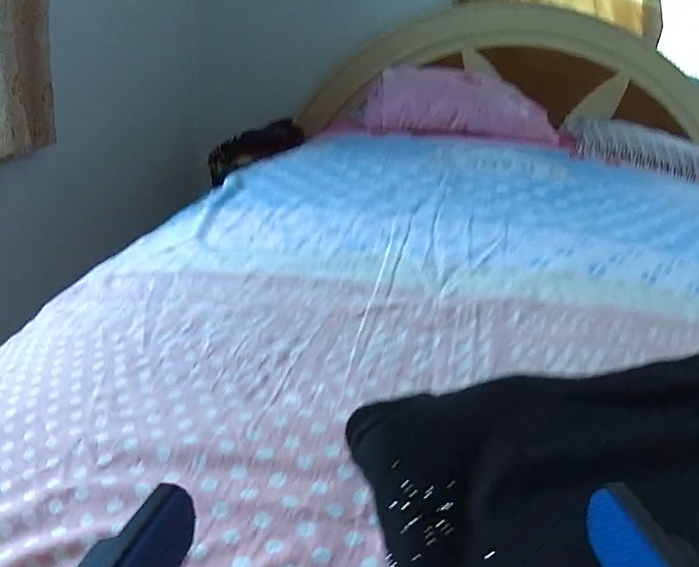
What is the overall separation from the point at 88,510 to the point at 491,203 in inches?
27.92

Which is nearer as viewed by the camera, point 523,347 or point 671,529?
point 671,529

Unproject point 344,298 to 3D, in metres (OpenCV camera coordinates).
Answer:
(-0.005, 0.014, 0.442)

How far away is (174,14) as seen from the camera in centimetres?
163.7

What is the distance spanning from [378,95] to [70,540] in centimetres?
146.4

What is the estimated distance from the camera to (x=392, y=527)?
191 millimetres

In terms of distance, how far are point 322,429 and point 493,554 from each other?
0.138 m

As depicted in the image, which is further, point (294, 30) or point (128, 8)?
point (294, 30)

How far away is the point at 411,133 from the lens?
4.521 ft

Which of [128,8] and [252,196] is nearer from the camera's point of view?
[252,196]

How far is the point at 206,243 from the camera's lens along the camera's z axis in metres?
0.578

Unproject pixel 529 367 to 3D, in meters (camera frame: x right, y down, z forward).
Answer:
(0.138, 0.062, 0.347)

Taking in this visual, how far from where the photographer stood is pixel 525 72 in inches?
63.98

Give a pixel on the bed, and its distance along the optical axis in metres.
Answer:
(246,382), 0.328 metres

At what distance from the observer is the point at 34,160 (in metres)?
1.096

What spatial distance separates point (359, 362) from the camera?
1.153ft

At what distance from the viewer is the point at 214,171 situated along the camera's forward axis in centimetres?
163.1

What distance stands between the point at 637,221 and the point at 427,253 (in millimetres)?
465
